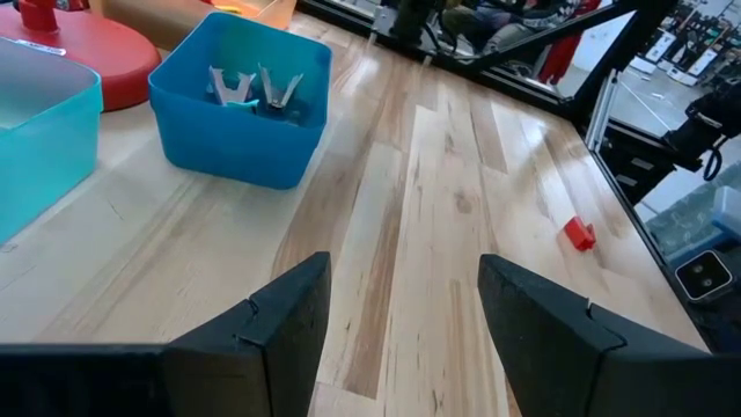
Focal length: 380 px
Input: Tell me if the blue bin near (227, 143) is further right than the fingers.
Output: No.
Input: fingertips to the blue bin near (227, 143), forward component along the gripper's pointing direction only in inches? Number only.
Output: 7.2
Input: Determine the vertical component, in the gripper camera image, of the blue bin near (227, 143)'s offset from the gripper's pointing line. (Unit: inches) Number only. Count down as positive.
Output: -0.3
